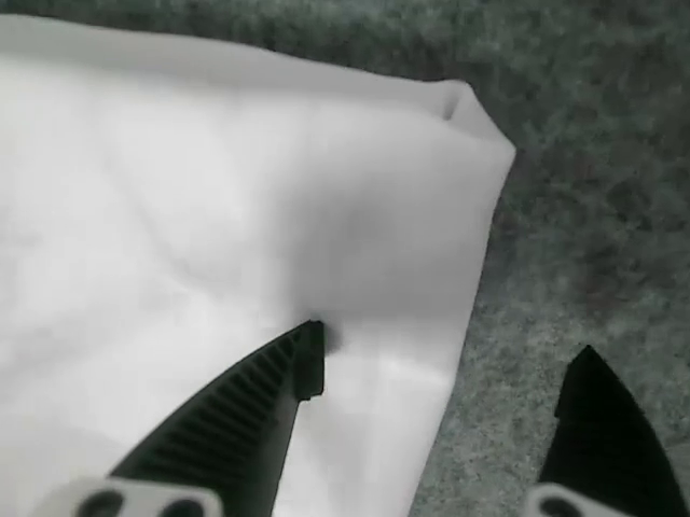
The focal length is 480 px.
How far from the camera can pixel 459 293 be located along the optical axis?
5.16 inches

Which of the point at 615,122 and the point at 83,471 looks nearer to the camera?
the point at 615,122

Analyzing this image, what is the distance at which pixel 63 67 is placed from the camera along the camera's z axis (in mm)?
114

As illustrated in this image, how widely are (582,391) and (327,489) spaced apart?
9.3 cm

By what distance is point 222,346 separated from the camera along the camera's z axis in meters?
0.14

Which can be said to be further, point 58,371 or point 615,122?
point 58,371

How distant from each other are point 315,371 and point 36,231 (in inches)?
3.33

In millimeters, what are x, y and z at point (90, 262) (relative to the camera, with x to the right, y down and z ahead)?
(-69, 1, 128)

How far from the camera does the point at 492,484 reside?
6.13 inches

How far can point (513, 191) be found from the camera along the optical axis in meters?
0.12

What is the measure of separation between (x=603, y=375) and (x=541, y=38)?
7.5cm

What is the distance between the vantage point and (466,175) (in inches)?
4.66

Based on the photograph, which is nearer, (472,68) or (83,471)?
(472,68)

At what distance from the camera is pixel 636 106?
11.3cm

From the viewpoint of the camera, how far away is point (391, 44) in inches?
4.32

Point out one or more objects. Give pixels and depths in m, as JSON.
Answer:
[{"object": "white shirt", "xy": [217, 217], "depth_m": 0.127}, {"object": "grey table", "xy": [605, 162], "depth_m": 0.117}]

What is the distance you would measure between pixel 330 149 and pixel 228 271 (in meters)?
0.04

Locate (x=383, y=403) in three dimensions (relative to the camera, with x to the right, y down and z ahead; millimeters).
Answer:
(8, 43, 144)
